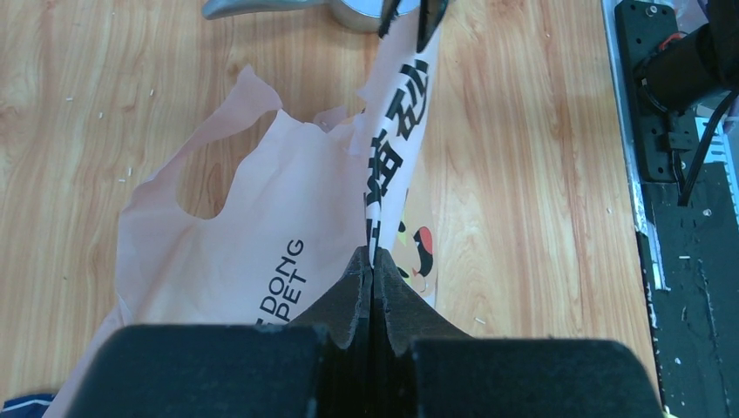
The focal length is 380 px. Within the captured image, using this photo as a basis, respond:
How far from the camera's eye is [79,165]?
0.268m

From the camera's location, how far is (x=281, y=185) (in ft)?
0.573

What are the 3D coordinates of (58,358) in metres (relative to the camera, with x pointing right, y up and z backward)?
(-0.209, -0.096, -0.245)

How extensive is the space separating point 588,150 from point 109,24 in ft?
1.411

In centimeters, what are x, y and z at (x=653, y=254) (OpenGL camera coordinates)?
(26.3, -4.0, -35.4)

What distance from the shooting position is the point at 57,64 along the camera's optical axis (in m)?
0.278

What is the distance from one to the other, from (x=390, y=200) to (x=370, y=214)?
0.040ft

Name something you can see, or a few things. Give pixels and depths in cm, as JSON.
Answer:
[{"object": "bag", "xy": [261, 235], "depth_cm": 17.3}]

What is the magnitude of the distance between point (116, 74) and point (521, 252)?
14.07 inches

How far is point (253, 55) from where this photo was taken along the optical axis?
311 millimetres

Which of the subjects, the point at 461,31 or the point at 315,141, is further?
the point at 461,31

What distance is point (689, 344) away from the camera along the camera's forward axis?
0.342m

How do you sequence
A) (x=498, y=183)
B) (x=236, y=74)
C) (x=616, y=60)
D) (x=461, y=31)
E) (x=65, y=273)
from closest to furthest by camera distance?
(x=65, y=273) < (x=236, y=74) < (x=498, y=183) < (x=461, y=31) < (x=616, y=60)

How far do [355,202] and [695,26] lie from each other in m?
0.493

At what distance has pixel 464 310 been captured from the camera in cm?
30.7

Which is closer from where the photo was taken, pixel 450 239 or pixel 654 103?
pixel 450 239

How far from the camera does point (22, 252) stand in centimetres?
25.2

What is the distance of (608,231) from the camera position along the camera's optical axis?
350 millimetres
